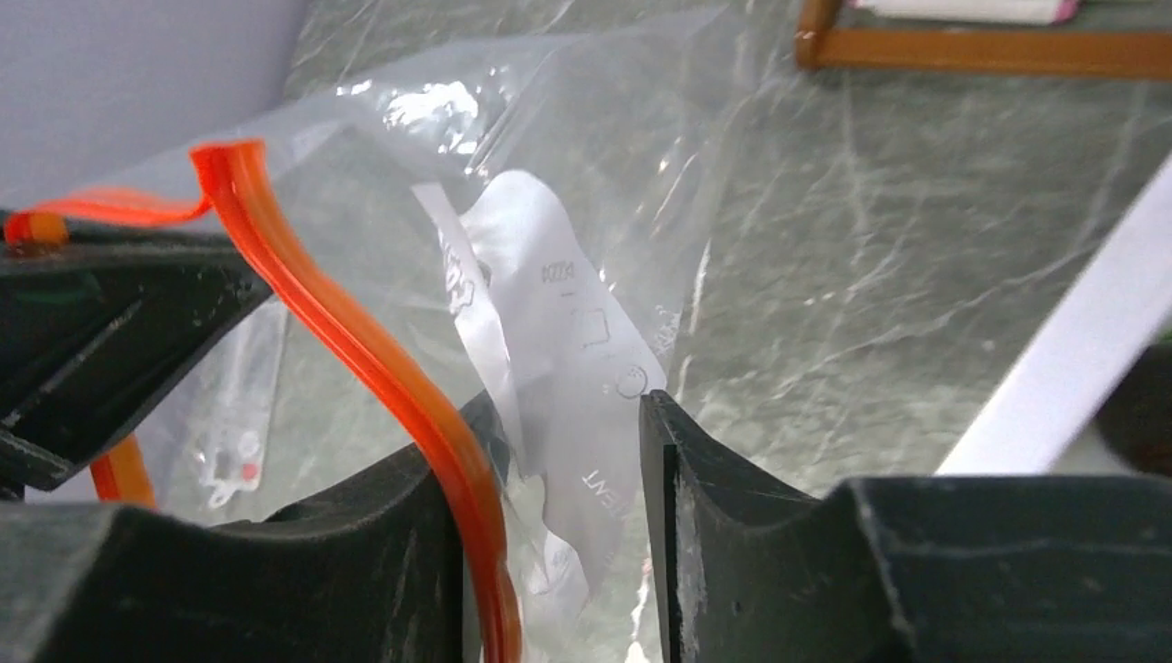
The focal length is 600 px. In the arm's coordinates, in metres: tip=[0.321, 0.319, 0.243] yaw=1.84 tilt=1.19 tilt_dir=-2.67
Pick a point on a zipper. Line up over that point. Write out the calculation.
Zipper: at (346, 333)
Spot straight below the gripper: (573, 403)
Offset right in the picture: about -0.006 m
Offset up in the picture: about 0.003 m
Picture right, in the arm's axes = (cos(yaw), sin(yaw)) = (cos(1.84), sin(1.84)) = (-0.266, 0.964)
Picture up, in the arm's axes = (-sin(yaw), cos(yaw)) = (-0.964, -0.266)
Move = offset right * picture right + offset up * picture up = -0.006 * (-0.266, 0.964) + 0.003 * (-0.964, -0.266) = (-0.001, -0.007) m
Goal = tip + move = (0.321, 0.319) + (-0.001, -0.007) = (0.320, 0.312) m
Length of the move = sqrt((-0.001)^2 + (-0.007)^2) = 0.007 m
Lined up already (within 0.02 m)? 0.007 < 0.02, so yes
